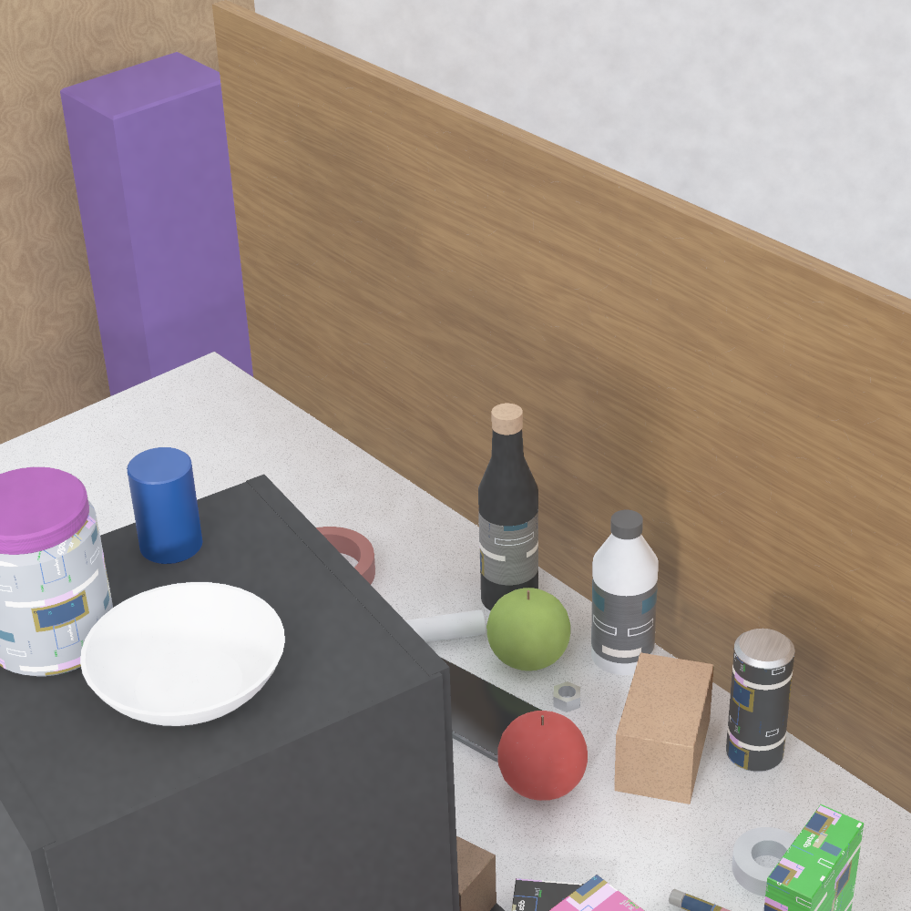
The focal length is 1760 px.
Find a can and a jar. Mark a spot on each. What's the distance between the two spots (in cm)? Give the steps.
Can: at (760, 700), depth ~ 156.0 cm
Jar: at (48, 571), depth ~ 110.7 cm
Gap across the image ~ 54.5 cm
Depth gap = 156.0 - 110.7 = 45.3 cm
Distance = sqrt(gap across the image**2 + depth gap**2) = sqrt(54.5**2 + 45.3**2) = 70.9 cm
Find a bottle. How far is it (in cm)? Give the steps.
Location: (623, 597)
Edges: (592, 591), (656, 593)
Size in the image = sqrt((656 - 592)**2 + (593 - 591)**2) = 64 px
True size ~ 6.1 cm
Distance = focal length * true size / size in the image = 1760 * 6.1 / 64 = 167.8 cm
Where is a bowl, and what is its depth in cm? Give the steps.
Location: (183, 652)
Edges: (84, 675), (283, 632)
Size in the image = sqrt((283 - 84)**2 + (675 - 632)**2) = 204 px
True size ~ 12.8 cm
Distance = focal length * true size / size in the image = 1760 * 12.8 / 204 = 110.4 cm
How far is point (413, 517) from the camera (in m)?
1.952
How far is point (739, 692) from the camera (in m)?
1.569
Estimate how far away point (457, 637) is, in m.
1.772
